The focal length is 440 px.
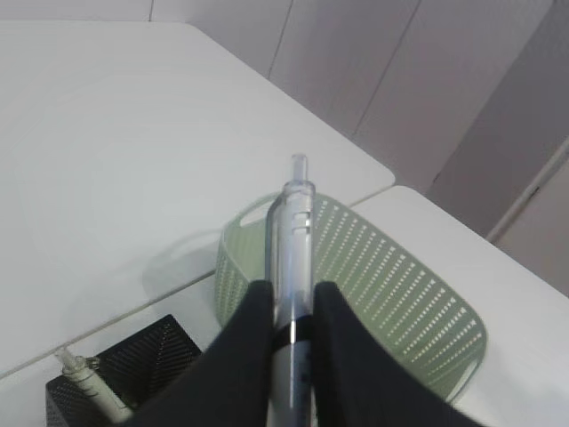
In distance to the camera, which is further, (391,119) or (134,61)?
(391,119)

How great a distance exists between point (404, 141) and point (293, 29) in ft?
2.421

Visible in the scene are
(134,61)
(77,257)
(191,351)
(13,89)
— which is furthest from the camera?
(134,61)

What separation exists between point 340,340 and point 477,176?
61.66 inches

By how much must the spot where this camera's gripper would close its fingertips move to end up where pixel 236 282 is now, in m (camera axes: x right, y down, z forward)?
(-0.040, 0.032, 0.211)

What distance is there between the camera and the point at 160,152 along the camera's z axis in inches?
22.45

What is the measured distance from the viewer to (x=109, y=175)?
506 millimetres

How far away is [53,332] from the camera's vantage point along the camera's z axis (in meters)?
0.345

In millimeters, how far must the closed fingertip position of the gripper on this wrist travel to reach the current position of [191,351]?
162

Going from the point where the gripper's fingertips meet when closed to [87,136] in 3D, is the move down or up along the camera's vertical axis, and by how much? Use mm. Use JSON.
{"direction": "up", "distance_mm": 109}

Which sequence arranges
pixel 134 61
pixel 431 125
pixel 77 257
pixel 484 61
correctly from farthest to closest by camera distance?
pixel 431 125 → pixel 484 61 → pixel 134 61 → pixel 77 257

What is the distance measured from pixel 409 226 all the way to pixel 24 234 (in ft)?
1.502

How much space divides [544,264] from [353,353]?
1.468m

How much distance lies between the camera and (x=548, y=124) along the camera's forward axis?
4.119ft

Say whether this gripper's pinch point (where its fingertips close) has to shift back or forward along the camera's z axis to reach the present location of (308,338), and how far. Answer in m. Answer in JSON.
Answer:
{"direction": "back", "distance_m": 0.018}

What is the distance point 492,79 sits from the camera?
1.484 m

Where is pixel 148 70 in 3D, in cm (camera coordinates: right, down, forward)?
(-23.1, -21.6, 74.4)

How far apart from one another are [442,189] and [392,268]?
1374 millimetres

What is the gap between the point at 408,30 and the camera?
5.333ft

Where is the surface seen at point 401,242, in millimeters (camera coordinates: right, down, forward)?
(151, 57, 571)

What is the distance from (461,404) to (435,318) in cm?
8.4

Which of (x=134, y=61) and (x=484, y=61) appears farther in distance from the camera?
(x=484, y=61)

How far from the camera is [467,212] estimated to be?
1.535 metres

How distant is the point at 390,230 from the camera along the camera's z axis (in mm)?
585

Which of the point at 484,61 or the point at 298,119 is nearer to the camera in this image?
the point at 298,119

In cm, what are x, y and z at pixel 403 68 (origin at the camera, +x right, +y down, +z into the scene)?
(45.1, -49.6, 168.1)

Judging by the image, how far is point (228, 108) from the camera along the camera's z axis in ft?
2.380
